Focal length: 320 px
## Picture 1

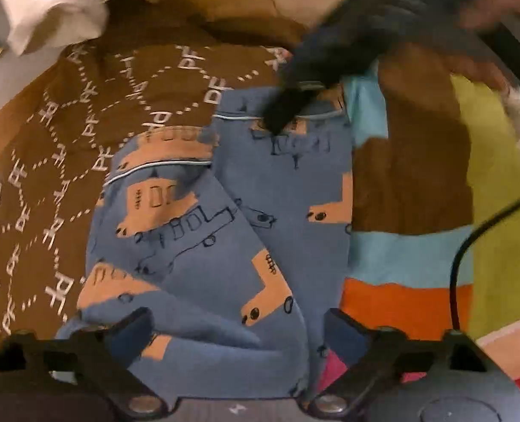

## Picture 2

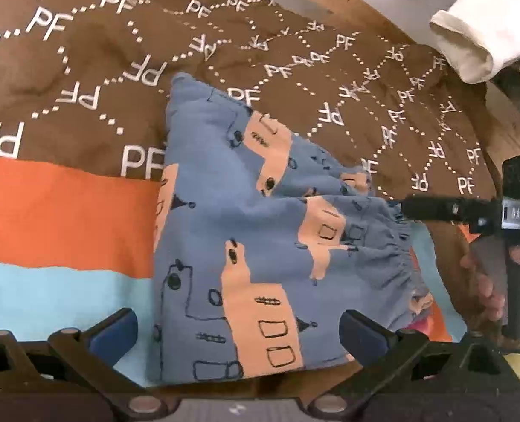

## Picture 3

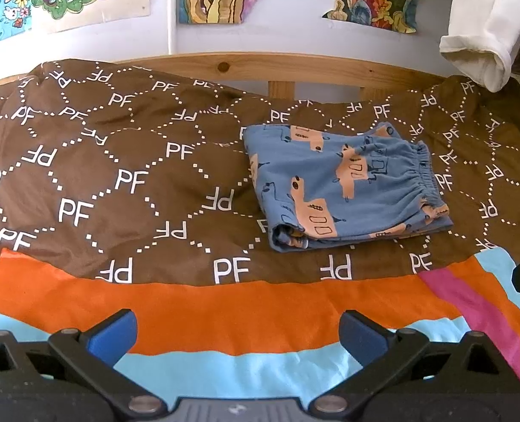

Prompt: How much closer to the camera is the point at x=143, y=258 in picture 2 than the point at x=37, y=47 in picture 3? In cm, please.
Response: 29.8

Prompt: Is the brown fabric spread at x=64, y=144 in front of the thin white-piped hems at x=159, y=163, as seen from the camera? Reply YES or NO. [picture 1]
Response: NO

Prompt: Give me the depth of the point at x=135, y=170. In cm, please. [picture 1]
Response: 24.6

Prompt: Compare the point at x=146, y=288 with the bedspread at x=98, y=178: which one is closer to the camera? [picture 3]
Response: point at x=146, y=288

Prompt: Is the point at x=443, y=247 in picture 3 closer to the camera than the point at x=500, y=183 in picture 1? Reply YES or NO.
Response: NO

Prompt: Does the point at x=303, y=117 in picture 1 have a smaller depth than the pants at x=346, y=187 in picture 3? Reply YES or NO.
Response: YES

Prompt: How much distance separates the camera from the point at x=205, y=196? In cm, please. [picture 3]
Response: 33.5

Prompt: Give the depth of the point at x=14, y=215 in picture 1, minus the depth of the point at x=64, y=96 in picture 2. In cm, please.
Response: 13.4

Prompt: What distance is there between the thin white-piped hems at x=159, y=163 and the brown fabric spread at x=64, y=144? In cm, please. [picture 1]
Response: 21.2

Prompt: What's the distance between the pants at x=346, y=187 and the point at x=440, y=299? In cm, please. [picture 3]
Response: 14.5

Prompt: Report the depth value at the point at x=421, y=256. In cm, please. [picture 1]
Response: 18.2

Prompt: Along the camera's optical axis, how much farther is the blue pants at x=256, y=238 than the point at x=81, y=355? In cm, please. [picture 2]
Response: 11.1

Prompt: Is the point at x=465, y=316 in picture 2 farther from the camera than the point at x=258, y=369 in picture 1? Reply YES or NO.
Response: YES

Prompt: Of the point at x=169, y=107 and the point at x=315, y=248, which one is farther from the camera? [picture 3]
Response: point at x=169, y=107

